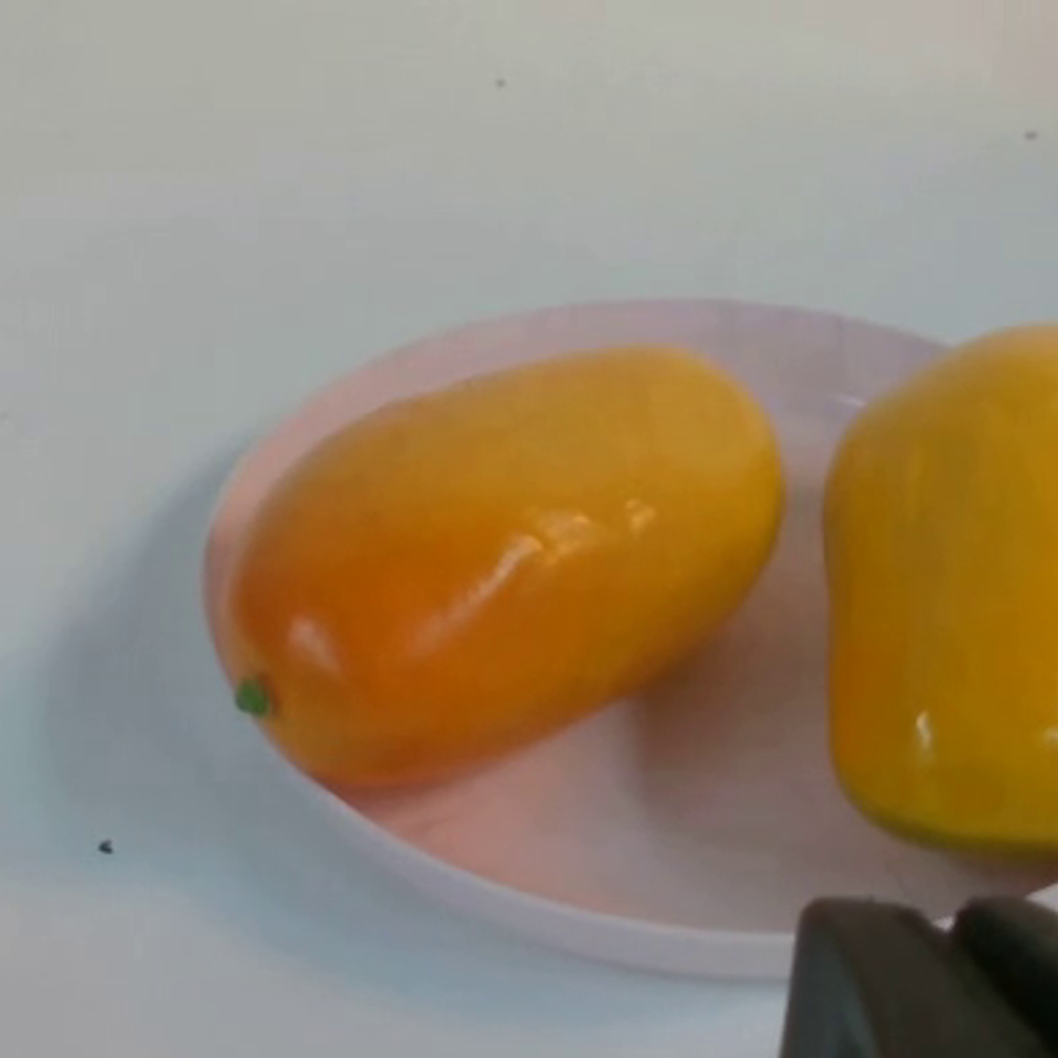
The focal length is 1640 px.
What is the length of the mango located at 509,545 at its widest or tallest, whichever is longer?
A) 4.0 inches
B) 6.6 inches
A

